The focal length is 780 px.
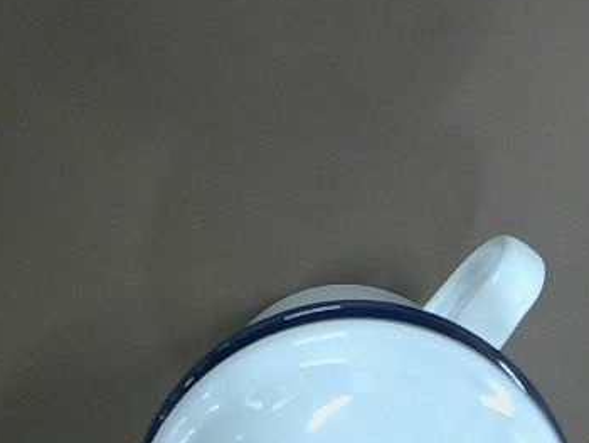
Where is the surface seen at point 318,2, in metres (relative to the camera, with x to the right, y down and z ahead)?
(0.009, -0.081, 0.285)

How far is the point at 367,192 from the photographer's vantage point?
28.6 centimetres

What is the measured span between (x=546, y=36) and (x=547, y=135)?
36 millimetres

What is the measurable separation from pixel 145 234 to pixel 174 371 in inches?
2.03

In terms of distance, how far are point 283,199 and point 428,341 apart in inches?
4.93

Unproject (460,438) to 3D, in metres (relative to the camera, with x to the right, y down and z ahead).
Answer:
(0.036, 0.047, 0.169)

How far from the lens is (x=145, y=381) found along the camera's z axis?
0.292 m

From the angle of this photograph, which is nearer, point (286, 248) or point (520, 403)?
point (520, 403)

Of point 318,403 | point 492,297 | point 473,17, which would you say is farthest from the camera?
point 473,17

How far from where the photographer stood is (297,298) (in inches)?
11.25

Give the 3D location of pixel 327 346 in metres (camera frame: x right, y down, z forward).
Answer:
(0.007, 0.027, 0.171)

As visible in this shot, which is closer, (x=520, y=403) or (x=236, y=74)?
(x=520, y=403)

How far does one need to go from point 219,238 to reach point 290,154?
0.133 ft

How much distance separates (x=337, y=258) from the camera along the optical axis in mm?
288

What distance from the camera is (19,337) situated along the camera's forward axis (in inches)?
11.58

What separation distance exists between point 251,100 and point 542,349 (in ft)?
0.460

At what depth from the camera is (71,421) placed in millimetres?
294

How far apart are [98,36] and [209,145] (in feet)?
0.190

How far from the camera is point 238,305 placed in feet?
0.951

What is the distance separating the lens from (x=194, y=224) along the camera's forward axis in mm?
290

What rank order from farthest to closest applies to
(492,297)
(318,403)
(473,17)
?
(473,17), (492,297), (318,403)

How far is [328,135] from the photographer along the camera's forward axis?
0.286m

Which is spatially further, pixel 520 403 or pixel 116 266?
pixel 116 266
